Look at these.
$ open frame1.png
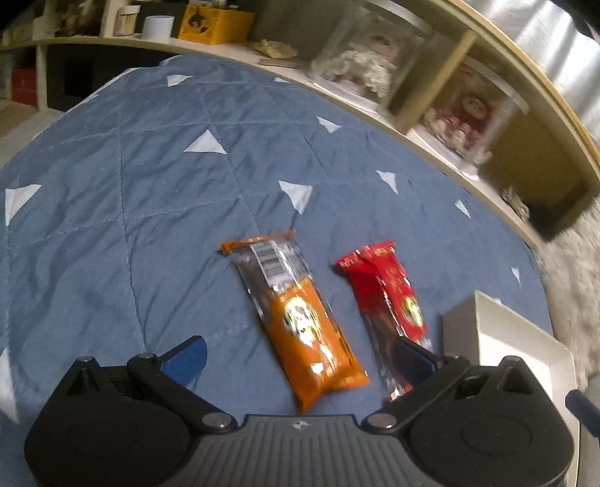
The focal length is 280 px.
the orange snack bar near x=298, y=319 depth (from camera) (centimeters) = 17.1
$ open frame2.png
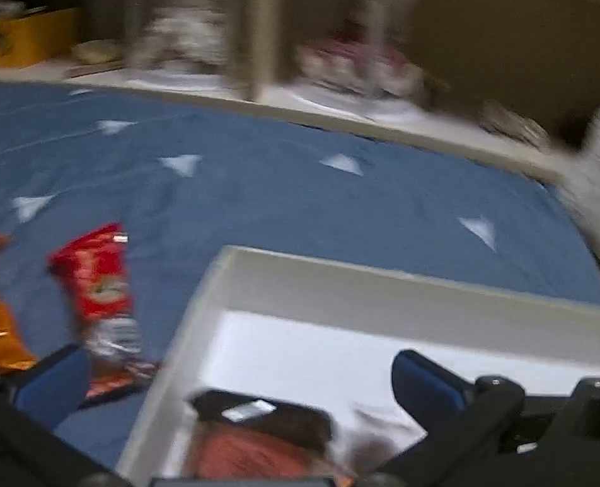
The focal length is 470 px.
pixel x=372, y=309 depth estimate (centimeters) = 30.3
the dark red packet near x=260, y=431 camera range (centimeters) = 21.5
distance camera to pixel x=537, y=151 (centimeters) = 58.4
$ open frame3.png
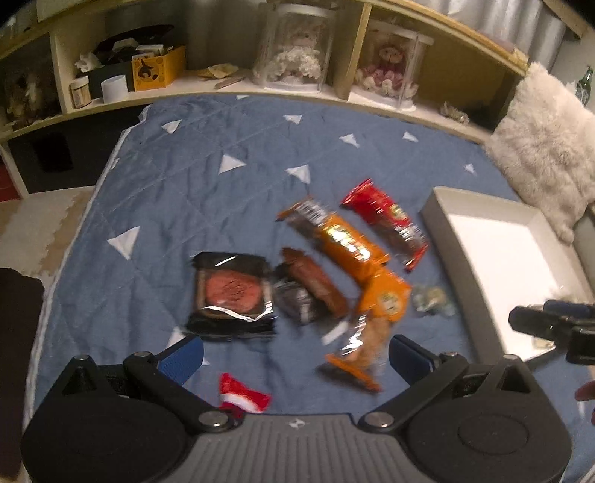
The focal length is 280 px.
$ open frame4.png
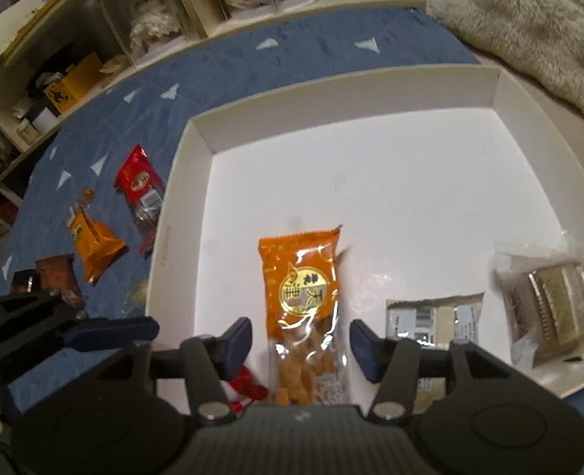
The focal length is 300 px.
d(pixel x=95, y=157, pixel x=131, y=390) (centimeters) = 42.9
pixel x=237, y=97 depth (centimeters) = 32.6
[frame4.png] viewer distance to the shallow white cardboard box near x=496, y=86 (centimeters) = 21.5
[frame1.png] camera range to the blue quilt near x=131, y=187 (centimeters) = 18.4
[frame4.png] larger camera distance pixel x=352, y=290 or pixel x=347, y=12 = pixel x=347, y=12
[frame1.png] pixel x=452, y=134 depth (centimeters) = 43.0
